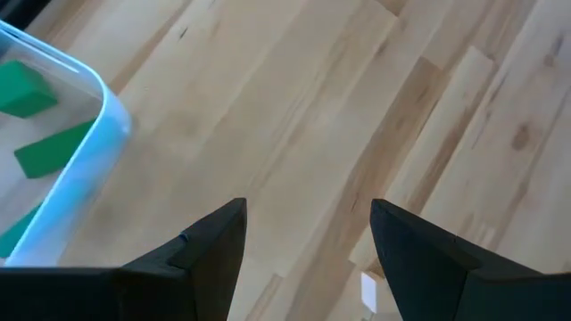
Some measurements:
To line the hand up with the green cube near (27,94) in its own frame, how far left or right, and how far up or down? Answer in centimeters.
21.3 centimeters to the left / 3.0 centimeters up

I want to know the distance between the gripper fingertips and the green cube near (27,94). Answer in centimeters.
25.2 centimeters

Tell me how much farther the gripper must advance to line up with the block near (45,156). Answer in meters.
0.127 meters

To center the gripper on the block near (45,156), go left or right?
left

